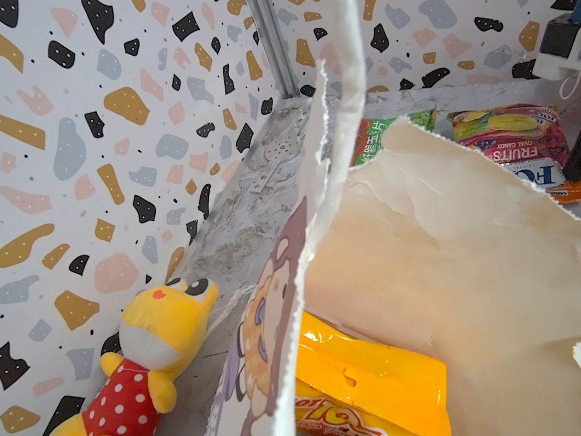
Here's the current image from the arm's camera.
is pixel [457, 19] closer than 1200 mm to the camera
yes
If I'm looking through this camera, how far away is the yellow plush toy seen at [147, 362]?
352 mm
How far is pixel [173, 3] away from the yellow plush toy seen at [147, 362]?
459 mm
